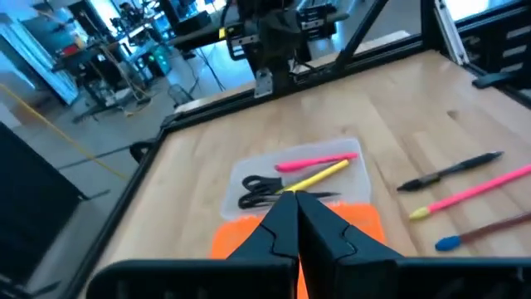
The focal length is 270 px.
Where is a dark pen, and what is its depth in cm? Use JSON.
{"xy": [417, 183], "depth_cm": 36.5}
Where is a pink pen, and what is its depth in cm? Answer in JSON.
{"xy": [290, 166], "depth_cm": 47.1}
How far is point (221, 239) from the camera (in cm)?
38.5
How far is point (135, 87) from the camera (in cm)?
410.3
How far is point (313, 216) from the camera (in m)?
0.081
